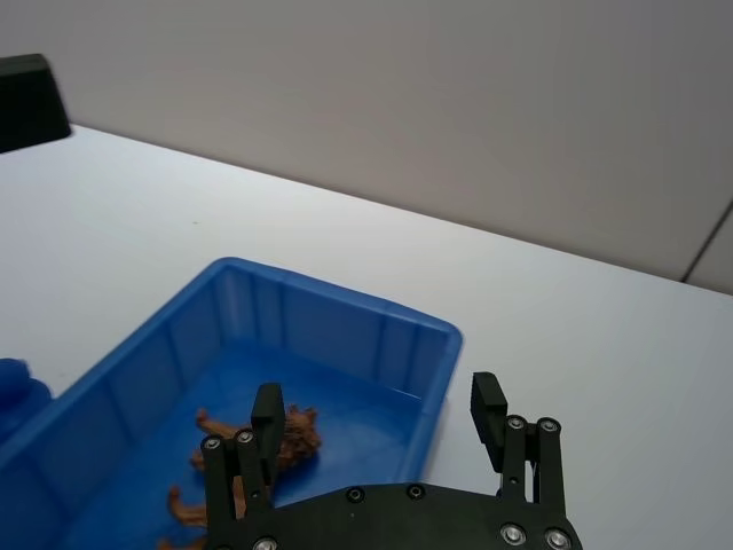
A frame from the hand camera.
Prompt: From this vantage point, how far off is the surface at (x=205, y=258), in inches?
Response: approximately 17.4 in

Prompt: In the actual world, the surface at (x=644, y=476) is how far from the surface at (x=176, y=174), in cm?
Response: approximately 56.1 cm

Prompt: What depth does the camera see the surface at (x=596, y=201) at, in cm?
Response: approximately 46.5 cm

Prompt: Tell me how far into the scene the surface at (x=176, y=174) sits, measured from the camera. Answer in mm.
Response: approximately 562 mm

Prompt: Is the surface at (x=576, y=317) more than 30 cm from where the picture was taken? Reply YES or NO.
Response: YES

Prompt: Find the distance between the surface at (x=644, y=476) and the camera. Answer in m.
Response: approximately 0.297 m

